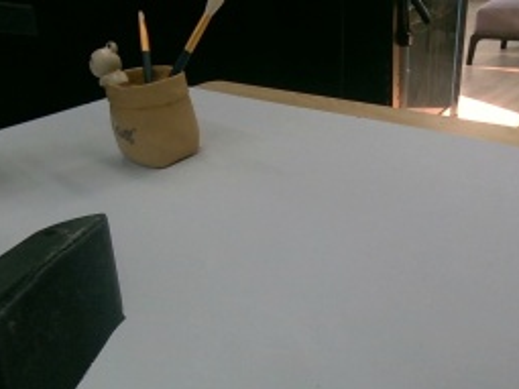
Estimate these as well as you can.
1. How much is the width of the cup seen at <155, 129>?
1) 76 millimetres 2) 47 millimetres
1
